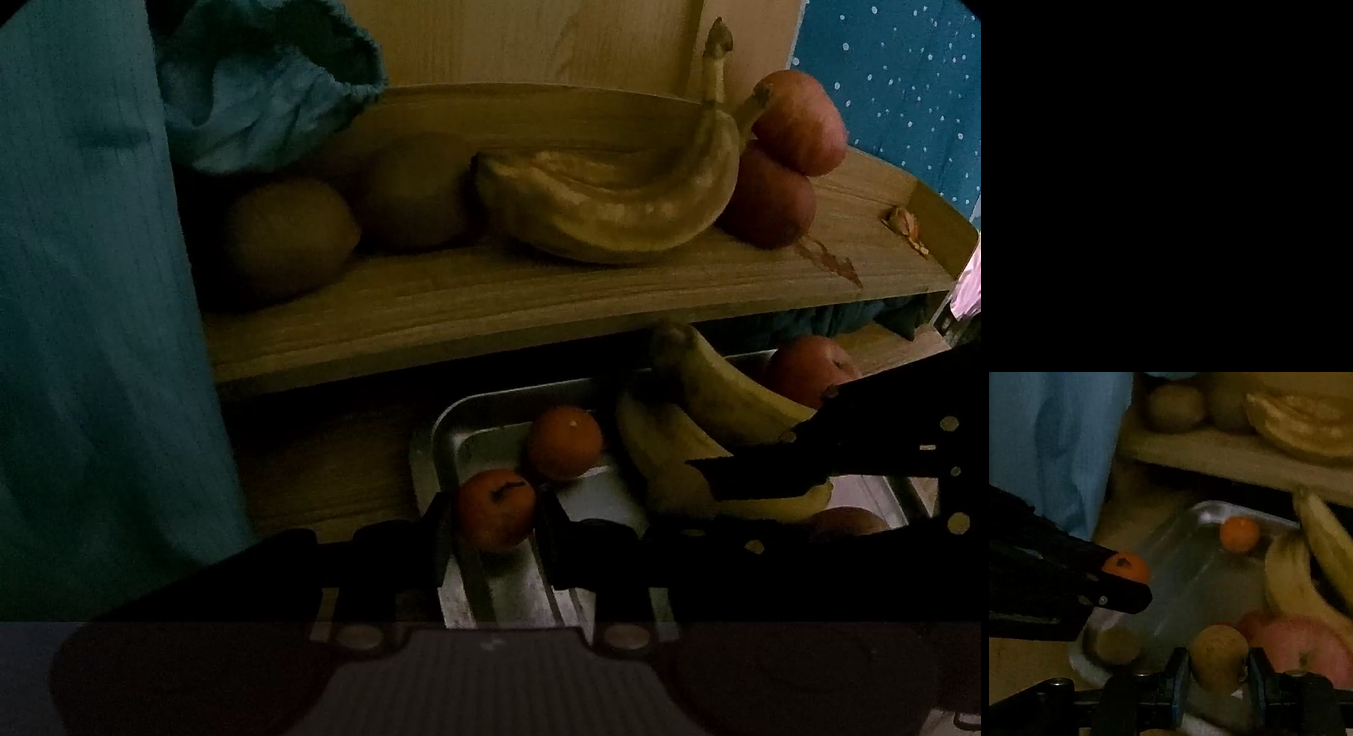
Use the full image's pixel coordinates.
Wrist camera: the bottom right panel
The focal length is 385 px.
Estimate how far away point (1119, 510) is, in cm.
38.5
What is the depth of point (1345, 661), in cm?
18.5
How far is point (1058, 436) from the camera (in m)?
0.310
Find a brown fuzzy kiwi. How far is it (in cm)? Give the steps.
Position in the image: (1218, 657)
Edges: (1211, 693), (1222, 624)
Apparent span = √((1222 - 1211)² + (693 - 624)²) = 70 px
Real span ≈ 2.6 cm
Distance = focal length · real span / apparent span = 385 · 2.6 / 70 = 14.3 cm
